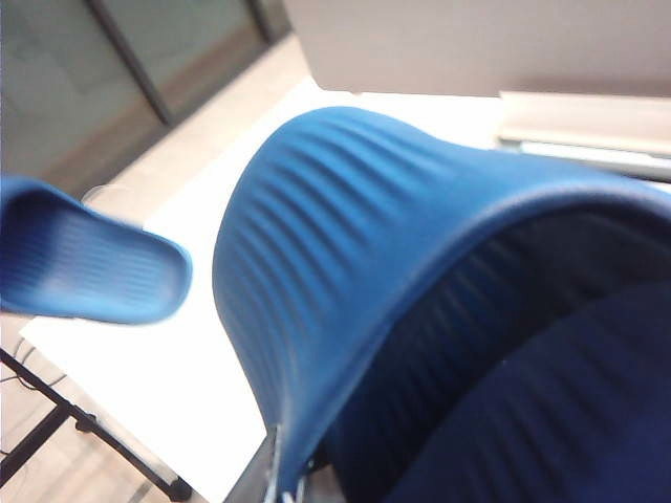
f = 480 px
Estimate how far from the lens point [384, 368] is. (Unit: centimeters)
17.6 centimeters, roughly.
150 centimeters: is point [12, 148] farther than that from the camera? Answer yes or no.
Yes
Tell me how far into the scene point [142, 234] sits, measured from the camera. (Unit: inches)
I'd say 17.8 inches.
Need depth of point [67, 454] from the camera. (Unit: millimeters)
Roughly 1617 millimeters.
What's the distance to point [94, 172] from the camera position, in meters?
Maybe 3.038 meters.
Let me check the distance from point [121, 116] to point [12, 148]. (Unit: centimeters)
It comes to 65.0 centimeters.
